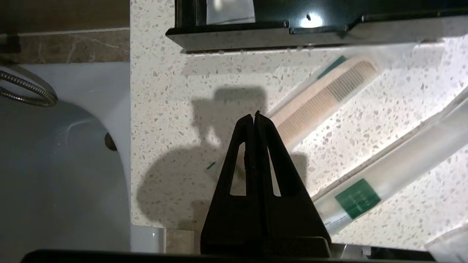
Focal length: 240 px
Width across the green label, please.
[A] 5 cm
[B] 10 cm
[C] 3 cm
[D] 20 cm
[C]
Give me the depth of the wrapped comb.
[A] 32 cm
[B] 20 cm
[B]
